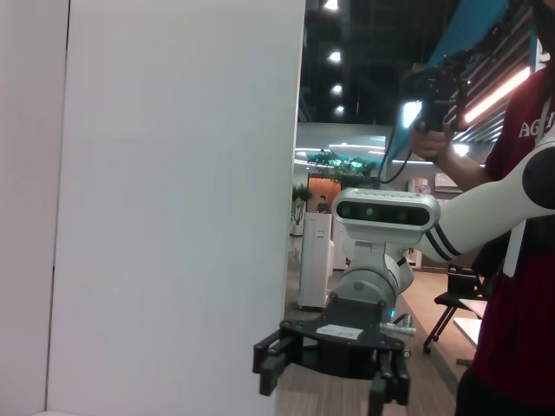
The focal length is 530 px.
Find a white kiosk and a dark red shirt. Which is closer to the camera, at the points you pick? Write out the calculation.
White kiosk: pixel (314, 261), depth ≈ 421.7 cm
Dark red shirt: pixel (520, 287), depth ≈ 83.8 cm
Comparison: 83.8 < 421.7
Answer: dark red shirt
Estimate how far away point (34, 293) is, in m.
0.854
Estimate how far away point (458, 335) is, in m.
3.797
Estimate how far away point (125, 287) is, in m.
0.858
